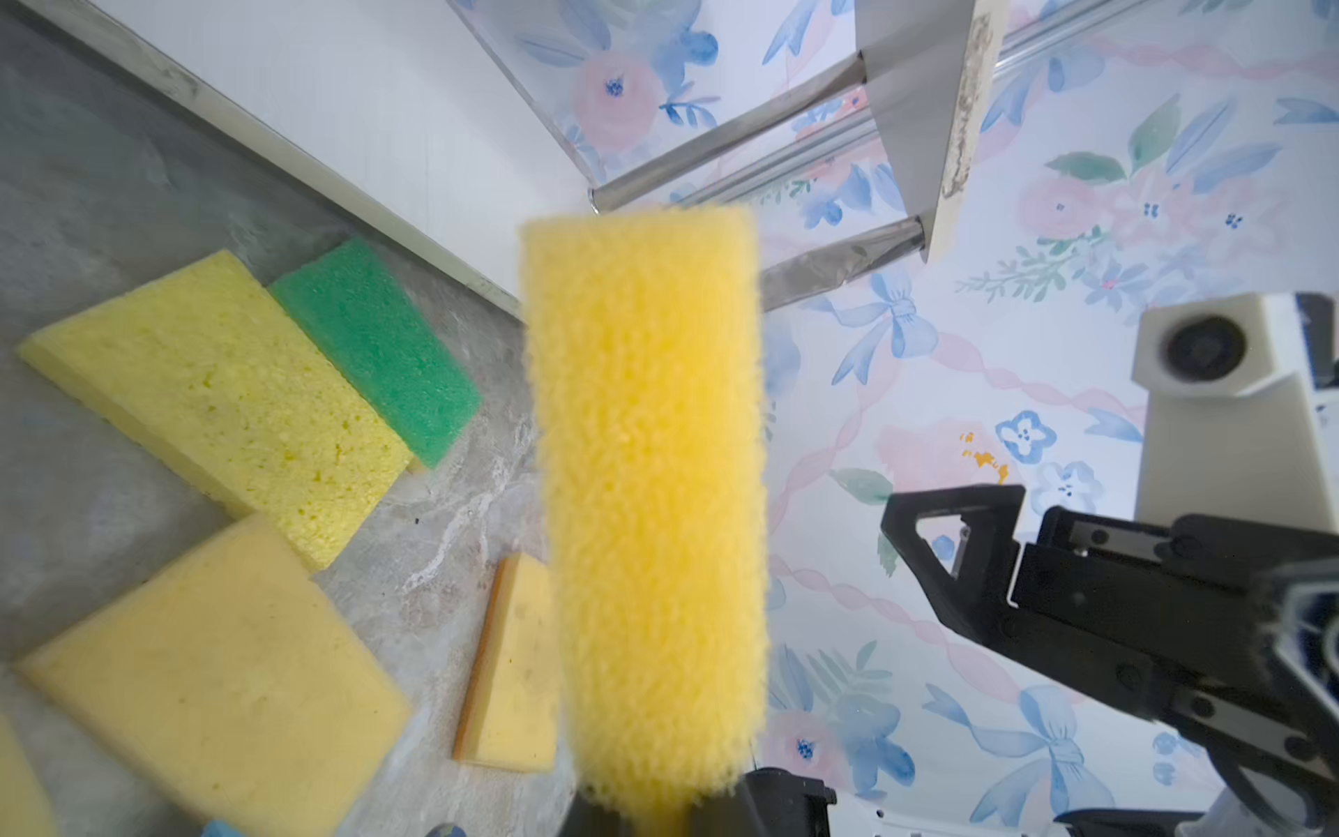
Query: Width of the pale yellow sponge at (188, 358) please. A rough figure will do.
Result: It's about 8 cm across.
Query: What's the camera depth reading for the pale yellow sponge at (188, 358)? A rough figure will do.
Result: About 19 cm.
Query: Distance from the green sponge at (341, 294) to the pale yellow sponge at (188, 358)? A rough figure will do.
Result: Just about 8 cm.
